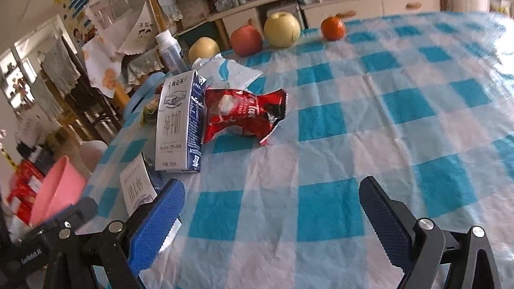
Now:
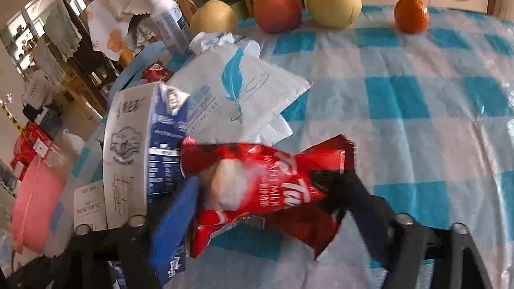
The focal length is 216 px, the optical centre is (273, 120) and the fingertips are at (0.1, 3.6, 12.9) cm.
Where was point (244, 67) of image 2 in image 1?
[229, 67]
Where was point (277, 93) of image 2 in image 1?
[246, 77]
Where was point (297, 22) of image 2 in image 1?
[259, 48]
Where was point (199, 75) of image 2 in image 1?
[208, 70]
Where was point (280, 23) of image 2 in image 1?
[248, 50]
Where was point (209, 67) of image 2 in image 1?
[212, 66]
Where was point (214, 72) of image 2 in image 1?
[215, 69]
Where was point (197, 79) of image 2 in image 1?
[206, 73]
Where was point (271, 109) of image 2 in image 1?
[243, 83]
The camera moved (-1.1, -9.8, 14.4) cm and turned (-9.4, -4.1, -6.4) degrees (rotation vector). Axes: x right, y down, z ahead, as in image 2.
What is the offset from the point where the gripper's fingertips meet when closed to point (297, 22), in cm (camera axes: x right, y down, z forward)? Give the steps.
In image 1: (259, 48)
Lens distortion: too large to triangulate
Estimated depth ≈ 30.0 cm
Right of the camera ≈ 3.6 cm
Down from the camera ≈ -14.7 cm
From the fingertips = (right, down, depth) − fingertips = (3.6, -14.7, 30.0) − (0.1, 3.6, 12.9) = (3.5, -18.3, 17.1) cm
Between the fingers? no
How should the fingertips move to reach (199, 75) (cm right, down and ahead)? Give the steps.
In image 1: (208, 70)
Lens distortion: too large to triangulate
Estimated depth ≈ 15.2 cm
Right of the camera ≈ -5.5 cm
Down from the camera ≈ -3.3 cm
From the fingertips = (right, down, depth) − fingertips = (-5.5, -3.3, 15.2) − (0.1, 3.6, 12.9) = (-5.6, -6.9, 2.3) cm
Between the fingers? no
